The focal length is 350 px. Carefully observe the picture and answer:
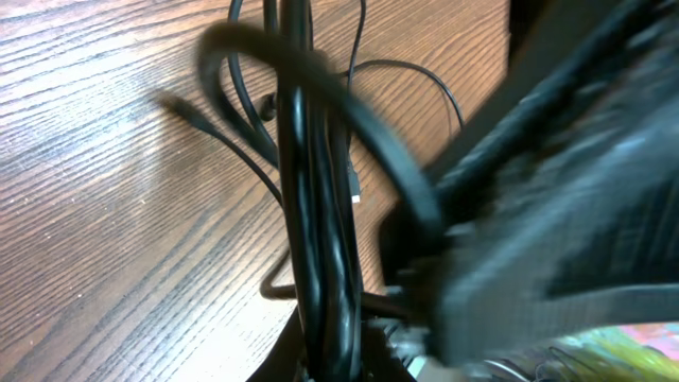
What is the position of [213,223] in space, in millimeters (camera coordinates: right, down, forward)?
(-99, 25, 268)

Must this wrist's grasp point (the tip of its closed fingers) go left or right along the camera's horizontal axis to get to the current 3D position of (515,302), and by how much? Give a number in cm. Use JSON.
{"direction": "right", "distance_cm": 2.5}

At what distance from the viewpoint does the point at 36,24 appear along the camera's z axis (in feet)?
0.67

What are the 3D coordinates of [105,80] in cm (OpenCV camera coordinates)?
(-15.4, -7.3, 22.3)

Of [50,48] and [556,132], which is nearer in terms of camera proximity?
[556,132]

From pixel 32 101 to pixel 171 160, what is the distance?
0.08 m

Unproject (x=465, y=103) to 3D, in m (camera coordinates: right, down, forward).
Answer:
(0.170, -0.121, 0.470)

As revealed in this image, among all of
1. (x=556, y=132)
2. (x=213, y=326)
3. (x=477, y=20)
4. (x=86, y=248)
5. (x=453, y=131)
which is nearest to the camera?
(x=556, y=132)

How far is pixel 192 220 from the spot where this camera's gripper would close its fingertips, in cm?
19.7

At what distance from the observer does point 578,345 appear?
1281 millimetres

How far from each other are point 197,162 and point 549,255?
0.836ft

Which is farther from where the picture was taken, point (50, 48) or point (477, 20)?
point (477, 20)

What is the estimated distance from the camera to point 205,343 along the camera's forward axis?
0.27 meters

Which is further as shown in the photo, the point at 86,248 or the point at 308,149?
the point at 86,248

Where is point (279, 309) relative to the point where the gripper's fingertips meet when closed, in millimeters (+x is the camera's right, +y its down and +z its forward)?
(-53, 70, 209)

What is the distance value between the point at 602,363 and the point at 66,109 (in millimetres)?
1656

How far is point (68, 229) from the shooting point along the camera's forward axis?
21.3cm

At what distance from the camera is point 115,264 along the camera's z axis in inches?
9.00

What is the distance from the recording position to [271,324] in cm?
30.0

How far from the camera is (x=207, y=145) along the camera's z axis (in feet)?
0.87

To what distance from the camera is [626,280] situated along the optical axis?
0.185ft

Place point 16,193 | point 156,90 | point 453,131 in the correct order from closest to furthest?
1. point 16,193
2. point 156,90
3. point 453,131

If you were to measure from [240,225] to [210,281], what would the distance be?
0.05 m

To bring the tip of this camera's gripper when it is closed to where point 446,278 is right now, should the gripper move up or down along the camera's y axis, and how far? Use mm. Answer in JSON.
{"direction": "up", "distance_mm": 23}

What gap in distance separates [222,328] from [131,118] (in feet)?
0.56

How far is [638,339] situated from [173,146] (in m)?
1.50

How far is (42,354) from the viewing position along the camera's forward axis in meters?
0.21
